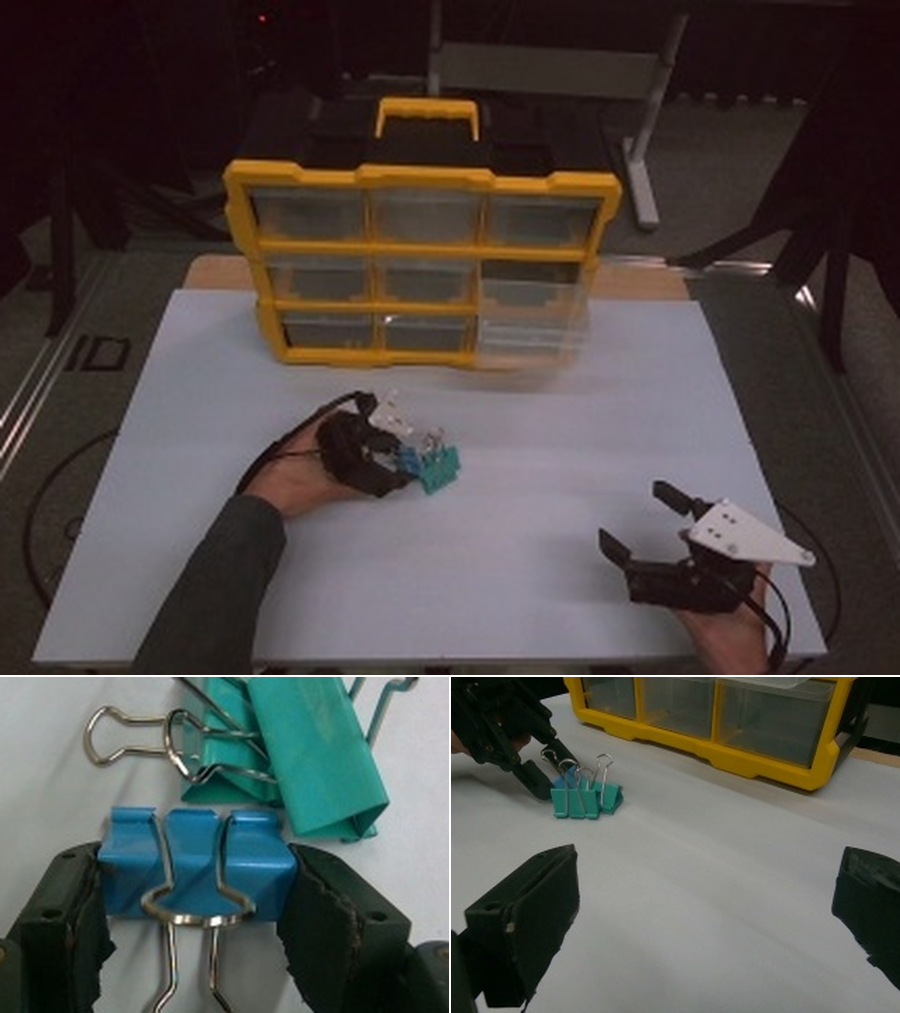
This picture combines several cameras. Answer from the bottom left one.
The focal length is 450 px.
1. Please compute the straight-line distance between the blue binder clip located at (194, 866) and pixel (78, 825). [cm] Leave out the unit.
4.7
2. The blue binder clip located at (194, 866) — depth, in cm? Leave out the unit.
8.7
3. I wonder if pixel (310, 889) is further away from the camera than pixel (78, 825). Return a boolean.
false
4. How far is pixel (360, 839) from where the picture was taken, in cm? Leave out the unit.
12.6
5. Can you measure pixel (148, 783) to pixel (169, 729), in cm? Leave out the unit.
1.5
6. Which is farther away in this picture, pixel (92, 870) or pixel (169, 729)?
pixel (169, 729)
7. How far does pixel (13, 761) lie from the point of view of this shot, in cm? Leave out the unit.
12.2
